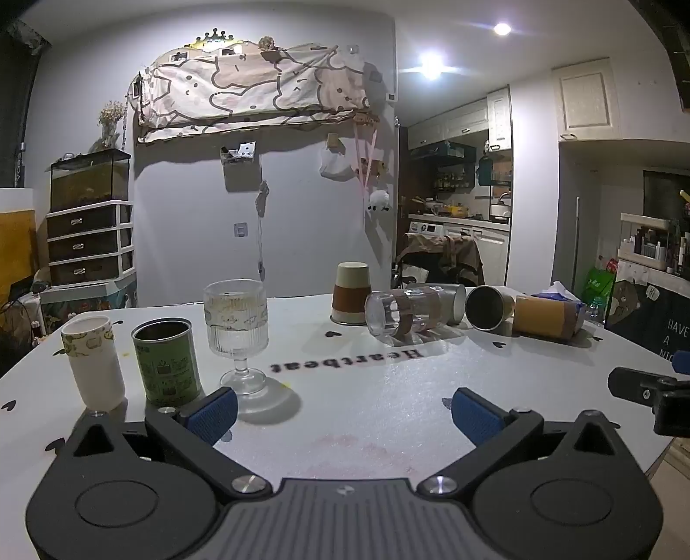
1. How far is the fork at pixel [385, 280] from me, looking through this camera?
no fork in this image
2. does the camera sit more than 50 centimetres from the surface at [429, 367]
nope
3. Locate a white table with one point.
[389, 389]
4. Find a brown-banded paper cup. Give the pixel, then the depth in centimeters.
[351, 293], 57 centimetres
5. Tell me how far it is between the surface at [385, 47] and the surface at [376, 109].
about 35 centimetres
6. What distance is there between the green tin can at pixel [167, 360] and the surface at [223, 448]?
about 11 centimetres
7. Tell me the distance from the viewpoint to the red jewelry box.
not visible
